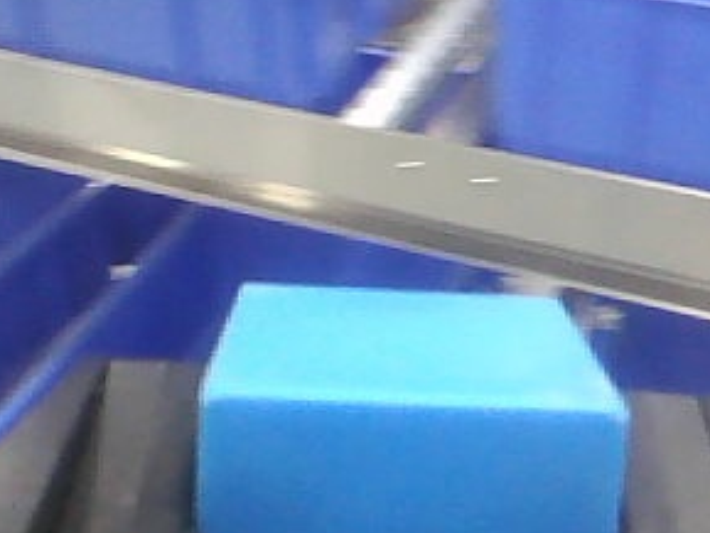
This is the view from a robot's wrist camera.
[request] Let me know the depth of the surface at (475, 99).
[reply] About 87.9 centimeters from the camera.
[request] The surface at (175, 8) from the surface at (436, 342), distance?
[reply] Best guess: 78.4 centimeters.
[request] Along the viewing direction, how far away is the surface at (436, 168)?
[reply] About 84.2 centimeters.
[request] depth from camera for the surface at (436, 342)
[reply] About 10.6 centimeters.
